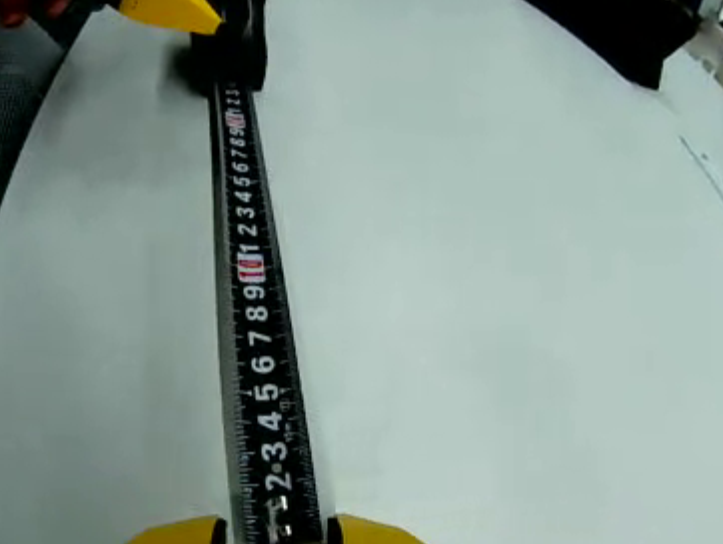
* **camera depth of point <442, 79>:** 10 inches.
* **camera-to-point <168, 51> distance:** 10 inches.
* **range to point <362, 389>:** 6 inches.
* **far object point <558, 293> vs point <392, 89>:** Point <392, 89>.
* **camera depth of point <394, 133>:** 9 inches.
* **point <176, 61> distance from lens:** 10 inches.
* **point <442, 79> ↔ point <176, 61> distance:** 7 inches.
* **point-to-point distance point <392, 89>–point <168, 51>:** 6 inches.
